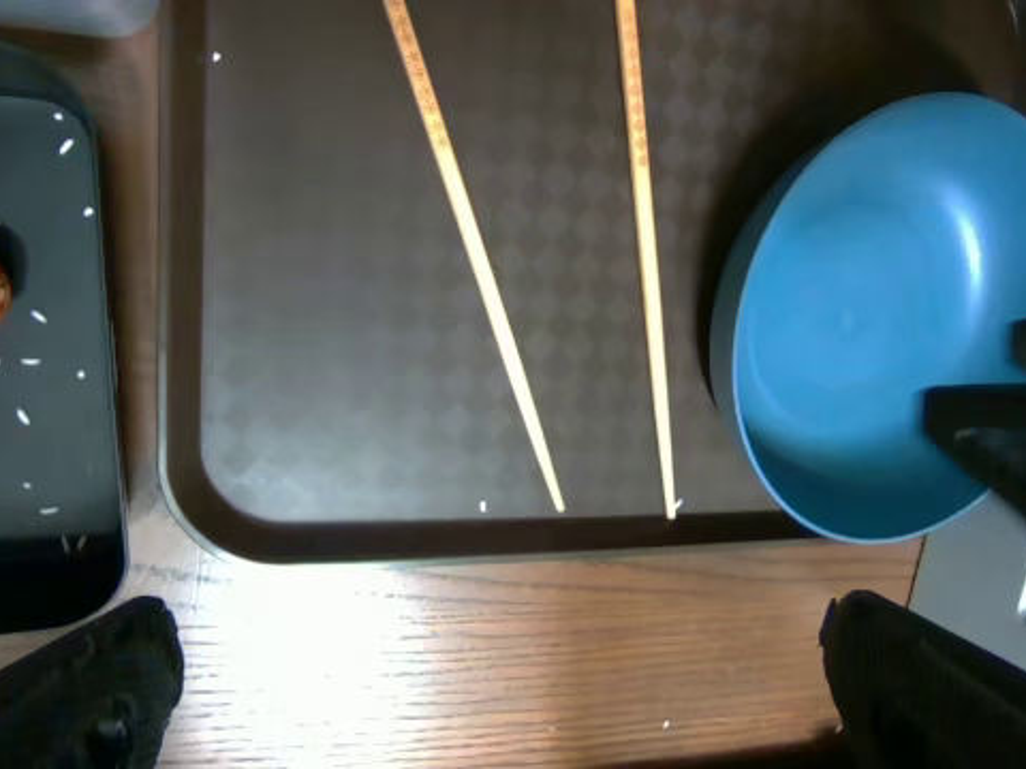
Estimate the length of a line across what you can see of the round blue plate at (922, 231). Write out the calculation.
True size: about 19.5 cm
Edges: (785, 506), (1001, 106)
Apparent size = sqrt((1001 - 785)^2 + (506 - 106)^2) = 455 px
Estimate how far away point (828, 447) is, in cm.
36.2
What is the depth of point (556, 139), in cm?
28.6
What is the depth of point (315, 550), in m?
0.292
